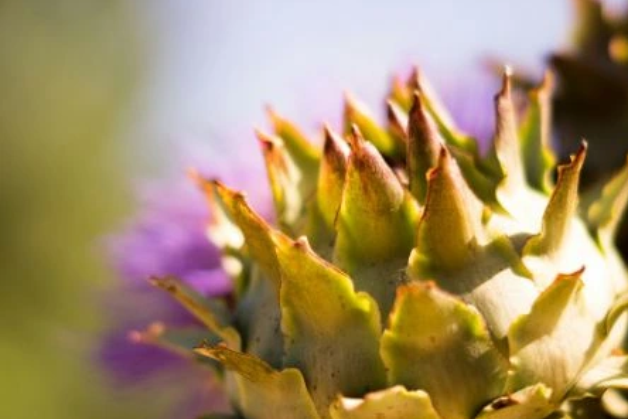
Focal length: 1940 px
the artichoke leaf at (327, 327) to the blurred purple flower at (166, 256) straight line: 132 mm.
